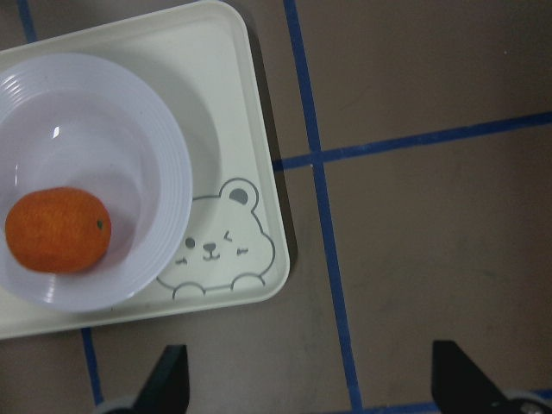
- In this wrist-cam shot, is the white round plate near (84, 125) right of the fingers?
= nope
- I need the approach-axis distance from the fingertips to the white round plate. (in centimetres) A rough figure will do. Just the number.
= 22
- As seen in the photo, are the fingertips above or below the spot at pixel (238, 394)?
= above
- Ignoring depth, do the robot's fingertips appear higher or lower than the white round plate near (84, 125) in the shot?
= lower
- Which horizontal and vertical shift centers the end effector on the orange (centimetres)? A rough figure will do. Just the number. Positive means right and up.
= (-18, 3)
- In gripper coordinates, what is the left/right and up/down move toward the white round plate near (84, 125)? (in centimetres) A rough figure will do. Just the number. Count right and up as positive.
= (-19, 11)
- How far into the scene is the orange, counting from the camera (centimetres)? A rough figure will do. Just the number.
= 31
